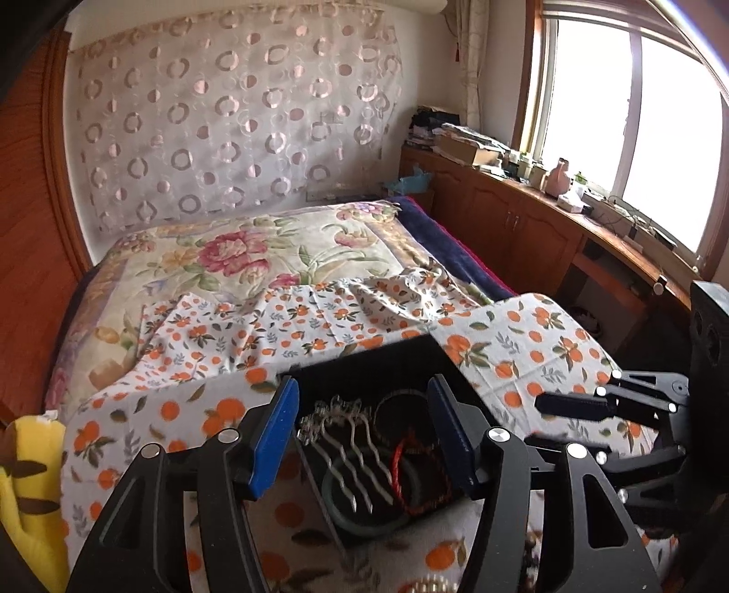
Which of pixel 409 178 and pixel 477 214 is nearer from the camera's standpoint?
pixel 477 214

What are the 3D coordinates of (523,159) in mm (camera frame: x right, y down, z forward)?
(1007, -952, 1372)

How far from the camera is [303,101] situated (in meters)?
1.43

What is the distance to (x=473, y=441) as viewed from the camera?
7.4 centimetres

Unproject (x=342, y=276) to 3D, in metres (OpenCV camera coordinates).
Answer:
(-0.065, -0.103, 0.843)

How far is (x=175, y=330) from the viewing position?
1.893ft

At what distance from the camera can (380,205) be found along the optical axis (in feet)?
4.34

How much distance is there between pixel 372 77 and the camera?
1454 millimetres

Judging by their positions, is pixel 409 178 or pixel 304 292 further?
pixel 409 178

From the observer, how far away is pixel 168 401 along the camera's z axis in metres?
0.21

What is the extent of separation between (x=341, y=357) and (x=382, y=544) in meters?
0.14

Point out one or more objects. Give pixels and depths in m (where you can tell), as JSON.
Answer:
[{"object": "black open box", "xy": [365, 365], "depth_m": 0.211}, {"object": "dark ring bangle", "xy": [401, 402]}, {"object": "green bangle", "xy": [365, 520]}, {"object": "floral quilt", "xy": [255, 260], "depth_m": 0.881}, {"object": "silver hair comb", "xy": [346, 434], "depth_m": 0.201}, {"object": "red cord bracelet", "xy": [401, 461]}]

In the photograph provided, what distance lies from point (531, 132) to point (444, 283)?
154.8 centimetres

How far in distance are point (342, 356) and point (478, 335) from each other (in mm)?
185

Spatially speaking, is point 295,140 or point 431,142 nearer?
point 295,140

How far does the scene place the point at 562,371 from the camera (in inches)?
10.69

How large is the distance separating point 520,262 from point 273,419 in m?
1.53

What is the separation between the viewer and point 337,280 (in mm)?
825
